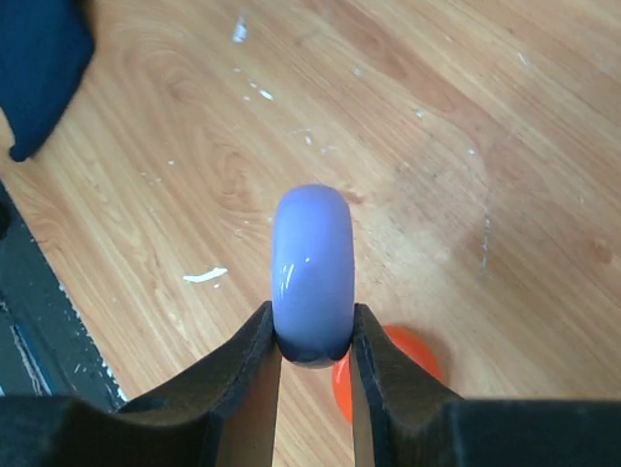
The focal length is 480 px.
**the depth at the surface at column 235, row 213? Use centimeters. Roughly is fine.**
27

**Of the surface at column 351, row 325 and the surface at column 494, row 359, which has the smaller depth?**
surface at column 351, row 325

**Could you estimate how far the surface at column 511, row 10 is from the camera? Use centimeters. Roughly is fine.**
19

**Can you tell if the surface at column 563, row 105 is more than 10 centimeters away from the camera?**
Yes.

